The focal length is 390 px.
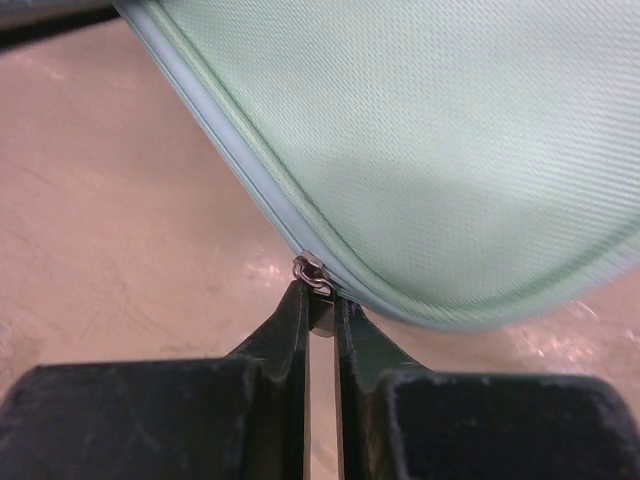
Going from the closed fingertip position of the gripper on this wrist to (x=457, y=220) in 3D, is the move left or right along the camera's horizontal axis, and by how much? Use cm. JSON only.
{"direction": "right", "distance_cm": 3.6}

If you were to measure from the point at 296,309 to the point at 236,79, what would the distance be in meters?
0.07

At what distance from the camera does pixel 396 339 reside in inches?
8.03

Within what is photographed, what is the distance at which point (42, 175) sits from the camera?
0.25 meters

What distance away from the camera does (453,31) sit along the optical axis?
100 millimetres

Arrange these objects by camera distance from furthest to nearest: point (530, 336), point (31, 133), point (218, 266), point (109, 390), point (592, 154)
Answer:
point (31, 133)
point (218, 266)
point (530, 336)
point (592, 154)
point (109, 390)

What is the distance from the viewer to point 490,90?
3.93 inches

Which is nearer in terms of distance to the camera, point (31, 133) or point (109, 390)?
point (109, 390)

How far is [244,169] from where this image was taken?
0.12m

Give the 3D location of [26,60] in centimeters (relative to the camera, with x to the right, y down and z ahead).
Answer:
(-18.9, -11.6, 24.3)

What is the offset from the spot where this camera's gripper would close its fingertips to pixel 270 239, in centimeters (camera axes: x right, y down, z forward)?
(-3.0, -2.2, 6.6)

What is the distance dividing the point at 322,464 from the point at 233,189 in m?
0.16

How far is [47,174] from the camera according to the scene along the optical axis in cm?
24.8

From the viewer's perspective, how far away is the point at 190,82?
0.11 meters

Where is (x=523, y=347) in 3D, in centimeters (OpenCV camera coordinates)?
(9.4, 4.9, 18.9)

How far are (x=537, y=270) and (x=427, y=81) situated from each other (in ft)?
0.19

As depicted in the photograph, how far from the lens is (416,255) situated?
11.0 centimetres

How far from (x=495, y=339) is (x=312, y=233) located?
0.13 metres

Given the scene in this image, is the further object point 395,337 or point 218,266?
point 218,266

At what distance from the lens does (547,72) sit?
0.10 metres

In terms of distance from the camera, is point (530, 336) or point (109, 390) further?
point (530, 336)

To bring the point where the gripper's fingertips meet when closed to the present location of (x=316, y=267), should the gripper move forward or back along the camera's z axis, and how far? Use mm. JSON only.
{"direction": "back", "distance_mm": 33}

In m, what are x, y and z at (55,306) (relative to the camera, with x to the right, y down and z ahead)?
(-0.181, 0.040, 0.258)

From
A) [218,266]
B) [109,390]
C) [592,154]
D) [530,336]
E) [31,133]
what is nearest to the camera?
[109,390]

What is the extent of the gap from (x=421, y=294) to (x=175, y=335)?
178mm

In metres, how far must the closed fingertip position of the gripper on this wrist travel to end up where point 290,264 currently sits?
0.07
